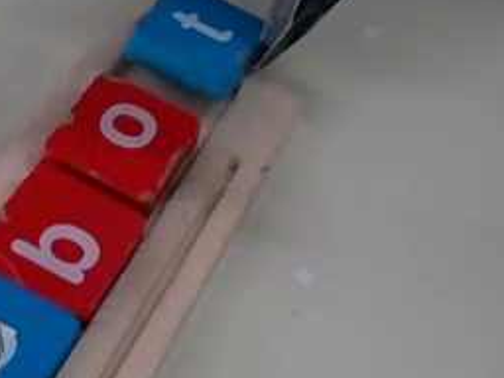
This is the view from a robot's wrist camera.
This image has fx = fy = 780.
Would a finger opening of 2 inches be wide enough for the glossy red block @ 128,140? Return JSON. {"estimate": true}
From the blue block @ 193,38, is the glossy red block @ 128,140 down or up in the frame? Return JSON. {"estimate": "down"}
